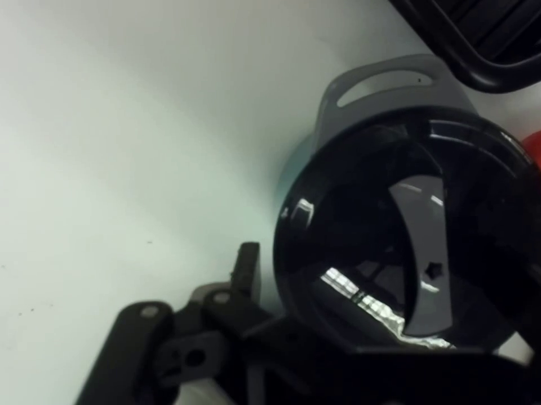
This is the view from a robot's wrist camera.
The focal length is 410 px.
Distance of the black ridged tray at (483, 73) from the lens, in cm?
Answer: About 19.4 cm.
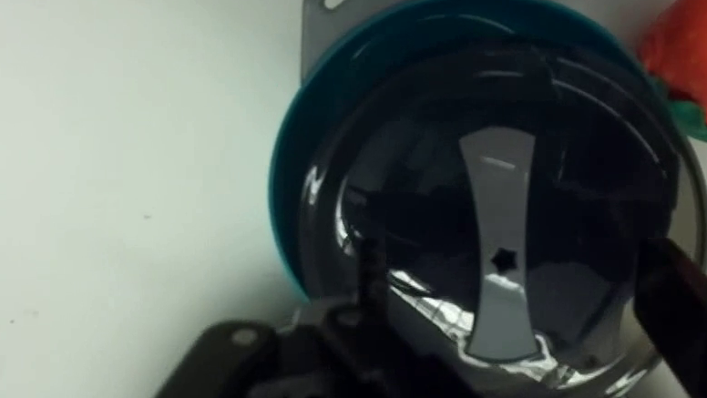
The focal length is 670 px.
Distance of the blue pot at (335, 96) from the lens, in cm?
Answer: About 17.5 cm.
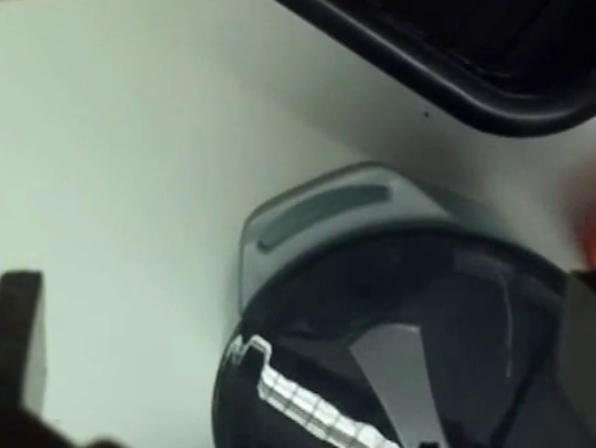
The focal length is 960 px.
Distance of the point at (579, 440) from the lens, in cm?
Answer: About 27.9 cm.
